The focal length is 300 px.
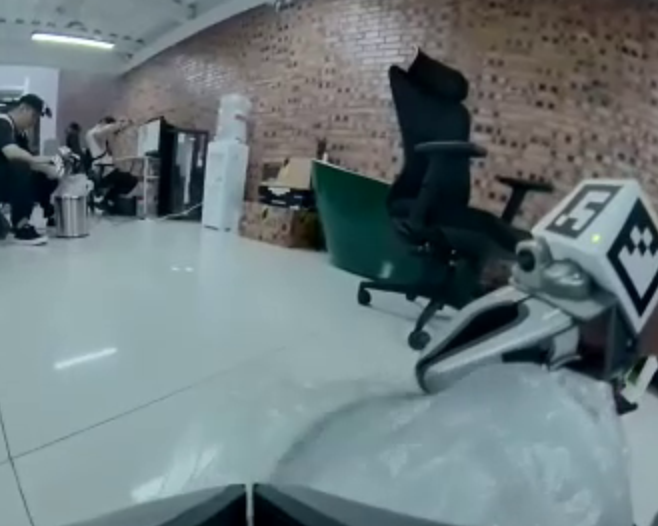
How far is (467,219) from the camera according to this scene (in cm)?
96.6

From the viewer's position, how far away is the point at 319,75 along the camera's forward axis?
2610 mm

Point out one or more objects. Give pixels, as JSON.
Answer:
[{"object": "bag", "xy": [505, 459]}]

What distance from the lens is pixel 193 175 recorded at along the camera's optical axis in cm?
317.1

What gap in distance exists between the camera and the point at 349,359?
803 mm

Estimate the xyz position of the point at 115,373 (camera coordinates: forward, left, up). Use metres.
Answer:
(0.491, 0.438, -0.212)

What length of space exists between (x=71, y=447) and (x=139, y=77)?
5.62 m

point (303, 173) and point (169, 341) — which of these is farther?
point (303, 173)

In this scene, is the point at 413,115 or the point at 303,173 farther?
the point at 303,173

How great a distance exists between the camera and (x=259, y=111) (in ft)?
9.70

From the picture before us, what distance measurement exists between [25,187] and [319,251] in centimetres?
223.6

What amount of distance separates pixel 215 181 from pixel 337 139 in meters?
1.15

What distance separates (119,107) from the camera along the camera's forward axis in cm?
445.9

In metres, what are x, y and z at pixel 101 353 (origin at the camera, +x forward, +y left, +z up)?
(0.542, 0.517, -0.186)

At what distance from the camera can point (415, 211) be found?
105.0 centimetres

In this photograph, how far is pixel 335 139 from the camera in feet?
8.50

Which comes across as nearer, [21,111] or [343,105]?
[21,111]

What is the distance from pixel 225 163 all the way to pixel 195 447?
2.70 meters
